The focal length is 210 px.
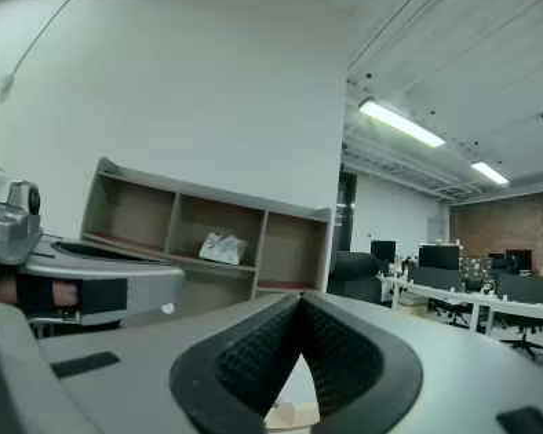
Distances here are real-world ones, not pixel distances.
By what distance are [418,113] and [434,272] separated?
205.0 centimetres

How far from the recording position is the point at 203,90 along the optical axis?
83.6cm

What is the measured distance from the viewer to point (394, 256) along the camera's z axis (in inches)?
116.31

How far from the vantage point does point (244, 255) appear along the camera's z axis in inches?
33.08

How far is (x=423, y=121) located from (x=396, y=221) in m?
2.538

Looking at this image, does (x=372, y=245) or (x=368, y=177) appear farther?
(x=368, y=177)

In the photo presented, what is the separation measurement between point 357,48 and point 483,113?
1844 millimetres

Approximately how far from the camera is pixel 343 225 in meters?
3.986

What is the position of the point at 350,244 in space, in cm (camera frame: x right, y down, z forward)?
(154.3, 56.8, 389.5)

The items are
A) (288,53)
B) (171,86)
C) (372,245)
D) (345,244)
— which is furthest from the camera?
(345,244)

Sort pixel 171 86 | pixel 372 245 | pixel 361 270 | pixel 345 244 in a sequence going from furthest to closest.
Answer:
pixel 345 244 > pixel 372 245 > pixel 361 270 > pixel 171 86

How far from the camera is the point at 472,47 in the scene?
2.999 ft

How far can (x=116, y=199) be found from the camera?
736mm

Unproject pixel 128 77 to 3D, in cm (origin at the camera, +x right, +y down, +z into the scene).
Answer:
(-68.8, -61.6, 75.8)

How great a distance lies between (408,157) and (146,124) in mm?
3667

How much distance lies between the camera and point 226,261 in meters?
0.712

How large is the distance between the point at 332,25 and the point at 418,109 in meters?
1.674

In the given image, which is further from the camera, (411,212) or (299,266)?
(411,212)

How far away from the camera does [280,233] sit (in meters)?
0.883

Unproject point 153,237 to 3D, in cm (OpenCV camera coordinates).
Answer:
(-45.2, 8.5, 76.4)

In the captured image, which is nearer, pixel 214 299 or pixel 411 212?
pixel 214 299

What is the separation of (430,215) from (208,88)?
18.081 ft

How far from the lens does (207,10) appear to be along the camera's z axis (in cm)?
85.2
